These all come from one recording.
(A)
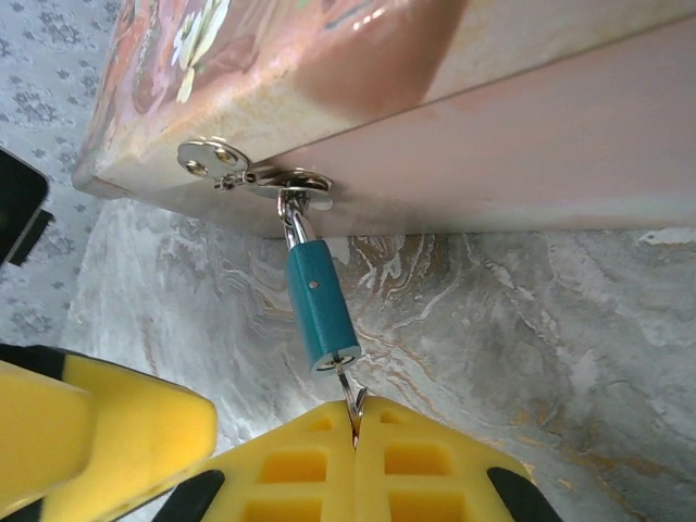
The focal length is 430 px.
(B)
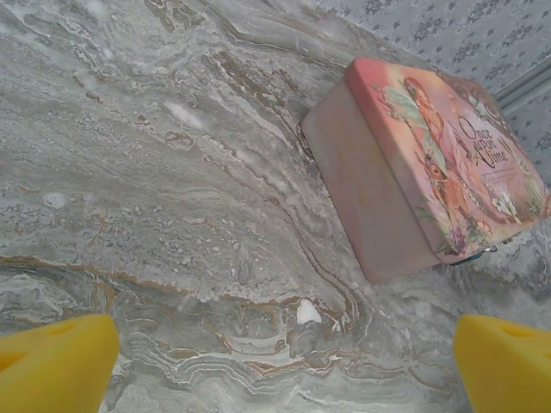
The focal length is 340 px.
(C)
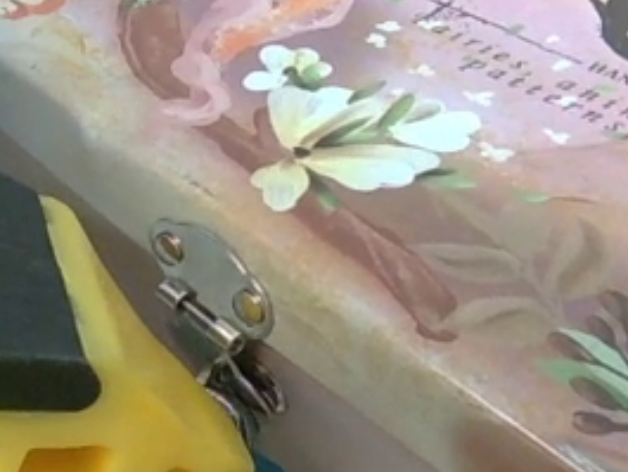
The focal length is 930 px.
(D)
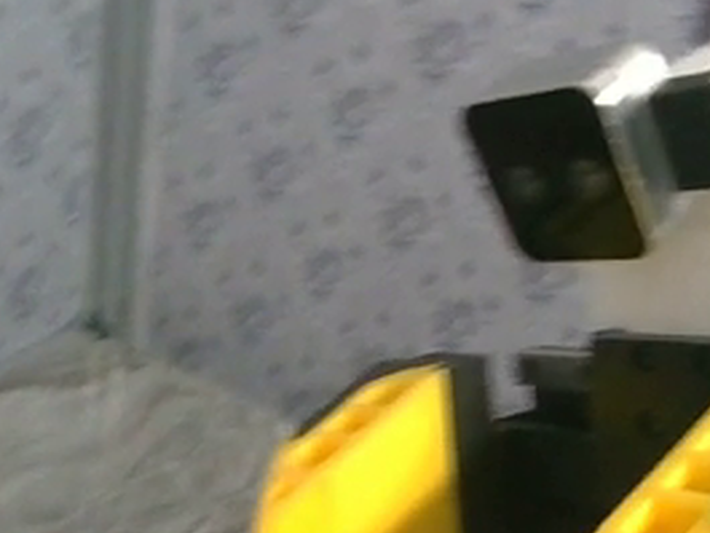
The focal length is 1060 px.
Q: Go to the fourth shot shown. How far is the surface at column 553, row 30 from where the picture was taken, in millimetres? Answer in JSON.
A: {"result_mm": 701}
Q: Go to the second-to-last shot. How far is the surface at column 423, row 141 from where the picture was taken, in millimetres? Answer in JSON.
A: {"result_mm": 128}
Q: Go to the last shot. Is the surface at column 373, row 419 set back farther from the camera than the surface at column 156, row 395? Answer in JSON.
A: {"result": false}
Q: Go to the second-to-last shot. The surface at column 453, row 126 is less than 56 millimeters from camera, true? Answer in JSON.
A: {"result": false}
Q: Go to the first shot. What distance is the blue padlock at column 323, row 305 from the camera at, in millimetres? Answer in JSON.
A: {"result_mm": 84}
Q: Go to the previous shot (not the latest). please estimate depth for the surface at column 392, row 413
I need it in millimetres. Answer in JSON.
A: {"result_mm": 111}
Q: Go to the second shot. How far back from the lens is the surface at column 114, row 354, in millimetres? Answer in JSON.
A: {"result_mm": 94}
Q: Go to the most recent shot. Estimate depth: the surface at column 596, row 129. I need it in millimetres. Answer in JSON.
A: {"result_mm": 214}
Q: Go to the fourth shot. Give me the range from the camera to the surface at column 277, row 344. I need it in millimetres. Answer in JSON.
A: {"result_mm": 891}
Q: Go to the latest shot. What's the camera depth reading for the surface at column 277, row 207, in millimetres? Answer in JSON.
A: {"result_mm": 850}
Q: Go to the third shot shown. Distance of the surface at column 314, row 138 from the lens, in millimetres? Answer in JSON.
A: {"result_mm": 128}
